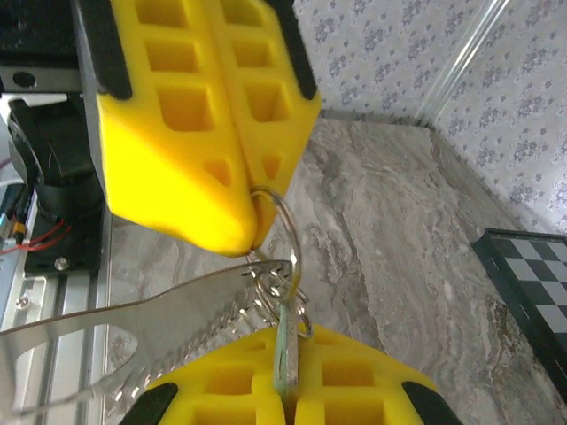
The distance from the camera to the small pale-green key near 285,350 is 7 cm.
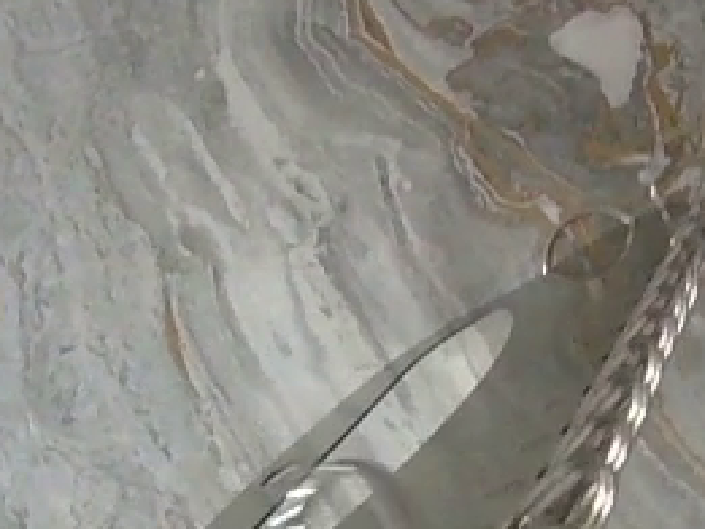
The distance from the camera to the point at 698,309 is 21 cm.
